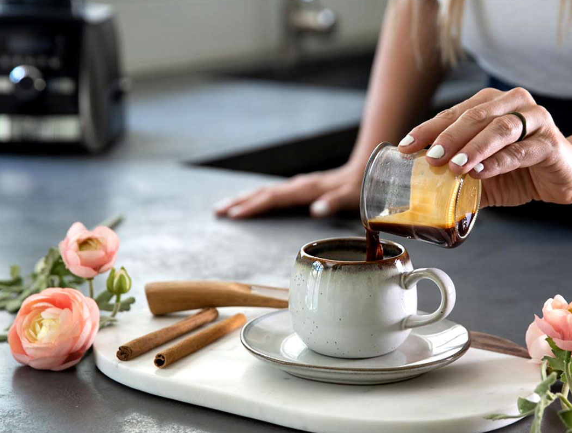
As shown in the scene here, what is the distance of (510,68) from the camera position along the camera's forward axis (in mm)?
1493

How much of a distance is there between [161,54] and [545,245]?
1.94 m

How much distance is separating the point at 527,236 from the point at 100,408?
796 mm

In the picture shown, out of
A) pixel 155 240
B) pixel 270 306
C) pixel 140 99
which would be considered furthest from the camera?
pixel 140 99

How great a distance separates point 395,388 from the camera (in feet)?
2.56

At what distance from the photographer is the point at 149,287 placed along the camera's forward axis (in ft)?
3.15

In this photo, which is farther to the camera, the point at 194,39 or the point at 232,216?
the point at 194,39

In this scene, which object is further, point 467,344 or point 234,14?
point 234,14

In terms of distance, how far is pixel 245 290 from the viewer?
1.00 metres

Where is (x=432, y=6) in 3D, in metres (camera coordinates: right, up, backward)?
(0.26, 0.37, -1.61)

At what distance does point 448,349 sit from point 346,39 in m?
3.20

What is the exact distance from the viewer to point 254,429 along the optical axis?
29.2 inches

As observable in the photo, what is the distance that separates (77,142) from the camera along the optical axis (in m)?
1.94

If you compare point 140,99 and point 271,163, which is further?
point 140,99

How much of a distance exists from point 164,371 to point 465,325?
0.34 meters

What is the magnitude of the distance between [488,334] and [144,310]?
37 centimetres

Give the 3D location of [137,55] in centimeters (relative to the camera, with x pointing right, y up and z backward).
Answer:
(-47, 51, -291)

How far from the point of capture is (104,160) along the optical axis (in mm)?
1913

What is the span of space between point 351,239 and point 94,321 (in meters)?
0.26

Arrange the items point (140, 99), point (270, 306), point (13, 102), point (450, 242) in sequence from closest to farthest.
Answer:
1. point (450, 242)
2. point (270, 306)
3. point (13, 102)
4. point (140, 99)

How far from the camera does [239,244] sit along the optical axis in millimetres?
1338

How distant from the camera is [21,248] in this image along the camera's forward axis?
1300 mm

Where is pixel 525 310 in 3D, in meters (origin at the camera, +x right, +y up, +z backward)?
(0.27, -0.11, -1.03)
